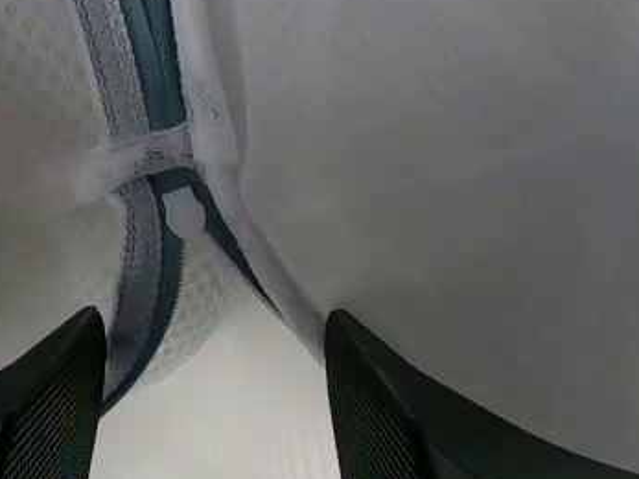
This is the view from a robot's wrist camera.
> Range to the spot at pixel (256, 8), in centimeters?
14.6 cm.
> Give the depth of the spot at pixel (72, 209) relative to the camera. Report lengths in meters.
0.146 m.
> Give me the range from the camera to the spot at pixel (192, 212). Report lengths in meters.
0.156 m.
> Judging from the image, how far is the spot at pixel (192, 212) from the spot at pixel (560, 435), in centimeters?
8.6 cm.
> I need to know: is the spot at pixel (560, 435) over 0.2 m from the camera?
Nope.
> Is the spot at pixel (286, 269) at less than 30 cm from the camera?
Yep.
